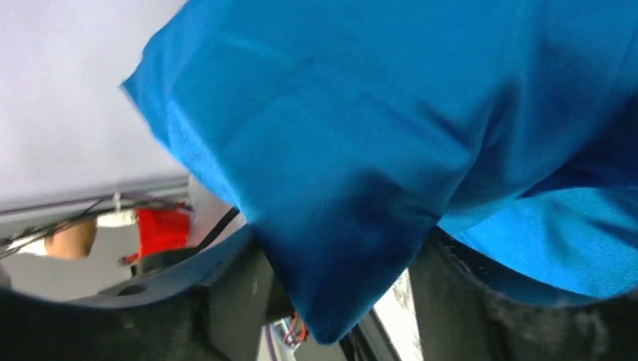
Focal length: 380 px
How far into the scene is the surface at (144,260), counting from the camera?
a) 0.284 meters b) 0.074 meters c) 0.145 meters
a)
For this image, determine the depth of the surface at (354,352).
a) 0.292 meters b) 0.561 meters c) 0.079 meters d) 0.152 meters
a)
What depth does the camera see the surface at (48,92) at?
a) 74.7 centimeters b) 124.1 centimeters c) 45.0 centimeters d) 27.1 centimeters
c)
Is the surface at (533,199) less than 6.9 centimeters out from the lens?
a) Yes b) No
b)
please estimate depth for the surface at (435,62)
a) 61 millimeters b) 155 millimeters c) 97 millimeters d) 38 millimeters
c)
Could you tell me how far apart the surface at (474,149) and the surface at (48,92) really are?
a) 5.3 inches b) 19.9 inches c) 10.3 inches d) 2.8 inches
b)
